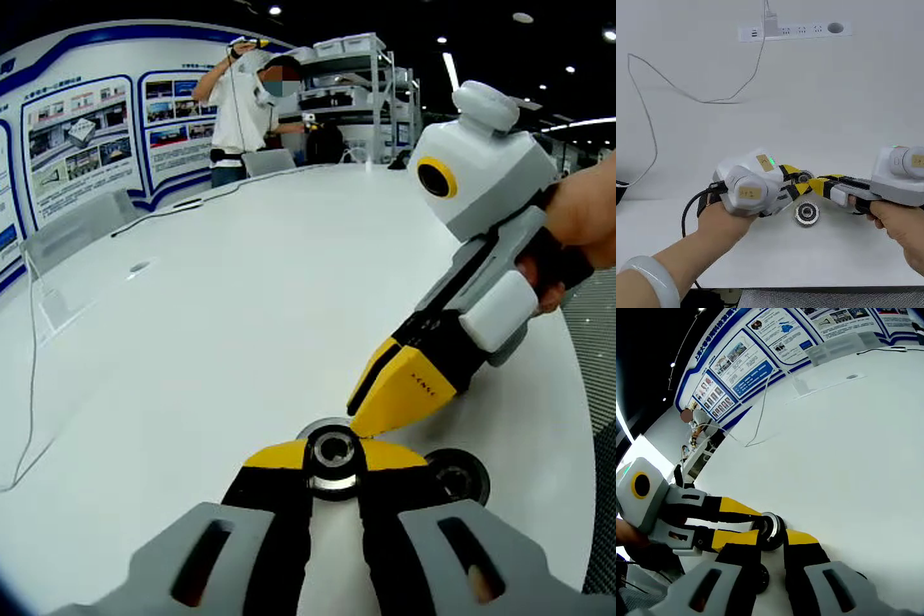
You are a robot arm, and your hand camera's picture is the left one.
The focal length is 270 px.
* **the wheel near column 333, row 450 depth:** 12.4 centimetres
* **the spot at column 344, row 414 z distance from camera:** 15.5 centimetres
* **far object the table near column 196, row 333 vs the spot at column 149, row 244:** The spot at column 149, row 244
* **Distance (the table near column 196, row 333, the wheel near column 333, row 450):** 16.7 centimetres
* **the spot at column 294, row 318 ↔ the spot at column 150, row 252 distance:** 39.5 centimetres
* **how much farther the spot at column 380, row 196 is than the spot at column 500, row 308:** 55.7 centimetres
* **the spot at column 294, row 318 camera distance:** 24.0 centimetres
